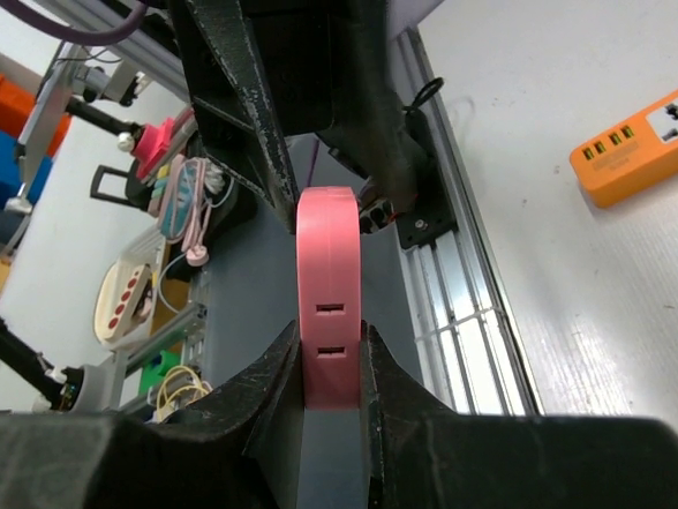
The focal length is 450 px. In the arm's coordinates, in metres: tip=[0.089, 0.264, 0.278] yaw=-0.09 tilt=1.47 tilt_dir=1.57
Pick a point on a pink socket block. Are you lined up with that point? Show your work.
Pink socket block: pixel (330, 264)
Where the gripper would land if it went straight down: (608, 449)
Error right in the picture ≈ 0.027 m, ignoring height (the point only appears left of the landing spot because of the viewpoint)
Error up in the picture ≈ 0.000 m
Picture right, in the arm's axes = (cos(yaw), sin(yaw)) = (cos(-0.09), sin(-0.09)) = (0.996, -0.090)
Picture up, in the arm's axes = (-sin(yaw), cos(yaw)) = (0.090, 0.996)
Move = error right × picture right + error up × picture up = 0.027 × (0.996, -0.090) + 0.000 × (0.090, 0.996) = (0.027, -0.002) m
New position = tip + move = (0.089, 0.264) + (0.027, -0.002) = (0.116, 0.262) m
Distance to move = √(0.027² + (-0.002)²) = 0.027 m
Lined up (within 0.02 m)? 0.027 ≥ 0.02, so no
